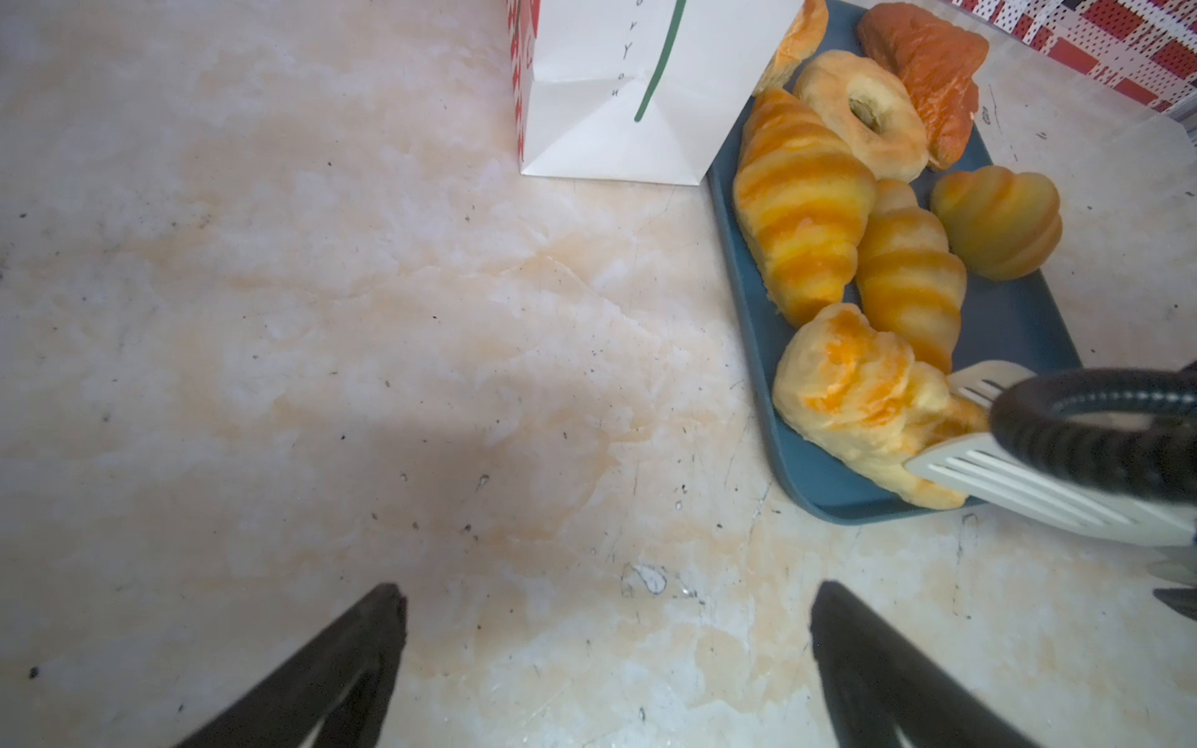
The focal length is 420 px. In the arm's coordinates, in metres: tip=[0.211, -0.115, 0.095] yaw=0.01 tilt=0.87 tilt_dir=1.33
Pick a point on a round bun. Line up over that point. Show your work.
Round bun: pixel (845, 86)
Where the gripper would land: (543, 582)
Offset right in the picture ≈ 0.184 m
Offset up in the picture ≈ 0.282 m
Picture right, in the arm's axes = (cos(yaw), sin(yaw)) = (cos(0.01), sin(0.01)) = (1.000, 0.010)
Picture up, in the arm's axes = (-sin(yaw), cos(yaw)) = (-0.010, 1.000)
Move = offset right * picture right + offset up * picture up = 0.184 * (1.000, 0.010) + 0.282 * (-0.010, 1.000) = (0.181, 0.284) m
Goal = tip + move = (0.211, -0.115) + (0.181, 0.284) = (0.392, 0.169) m
Length of the move = sqrt(0.181^2 + 0.284^2) = 0.337 m
Lined up to begin with (within 0.02 m)? 0.337 >= 0.02, so no
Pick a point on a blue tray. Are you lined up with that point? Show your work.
Blue tray: pixel (1012, 328)
Where the gripper would land: (543, 582)
Offset right in the picture ≈ 0.331 m
Offset up in the picture ≈ 0.147 m
Picture right, in the arm's axes = (cos(yaw), sin(yaw)) = (cos(0.01), sin(0.01)) = (1.000, 0.010)
Picture up, in the arm's axes = (-sin(yaw), cos(yaw)) = (-0.010, 1.000)
Move = offset right * picture right + offset up * picture up = 0.331 * (1.000, 0.010) + 0.147 * (-0.010, 1.000) = (0.330, 0.150) m
Goal = tip + move = (0.211, -0.115) + (0.330, 0.150) = (0.541, 0.035) m
Length of the move = sqrt(0.330^2 + 0.150^2) = 0.362 m
Lined up (within 0.02 m)? 0.362 >= 0.02, so no
